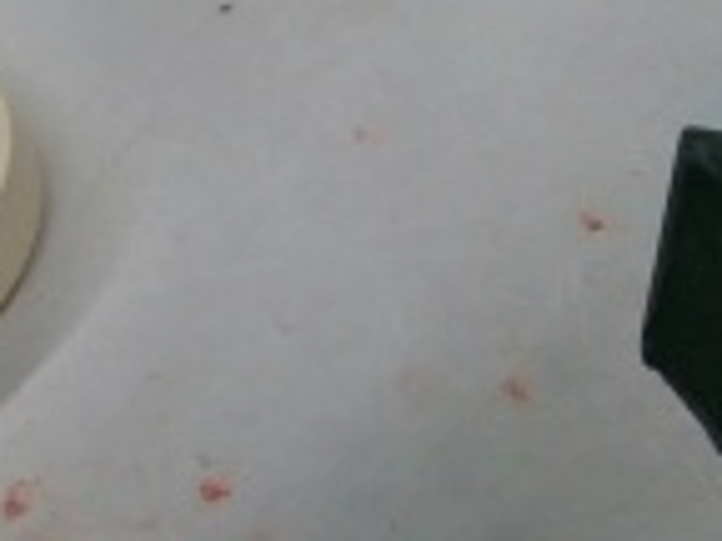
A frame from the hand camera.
depth of the surface at (659,458): 150 mm
the surface at (574,152) z-depth: 177 mm
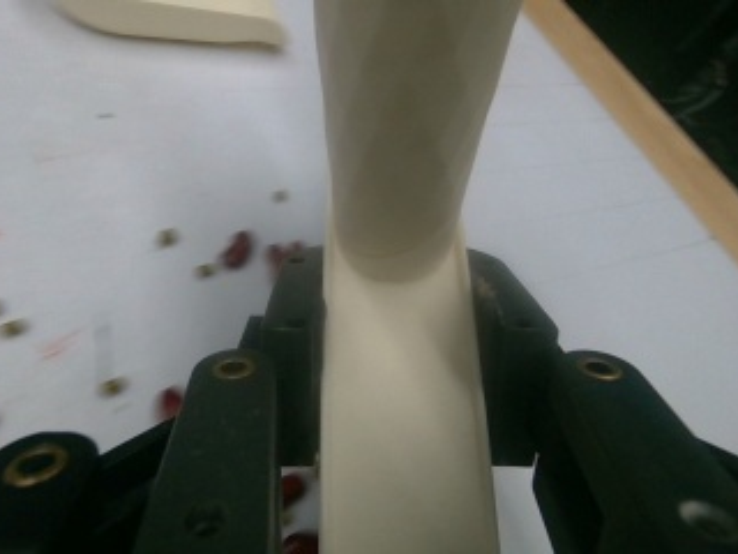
depth of the surface at (423,393): 81 mm
the surface at (554,167) z-depth: 256 mm
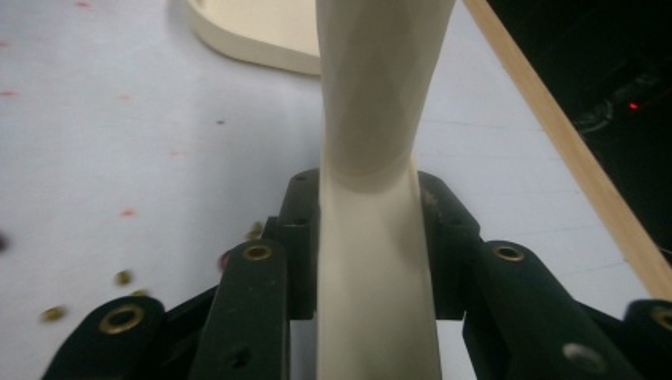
depth of the surface at (460,290): 80 mm
the surface at (617,287) z-depth: 228 mm
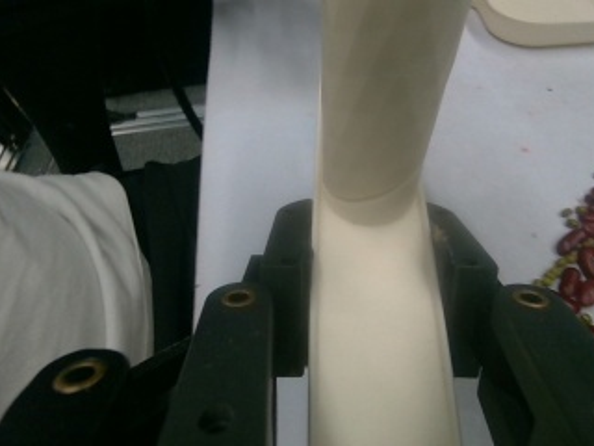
depth of the surface at (90,326): 192 mm
the surface at (25,288) z-depth: 182 mm
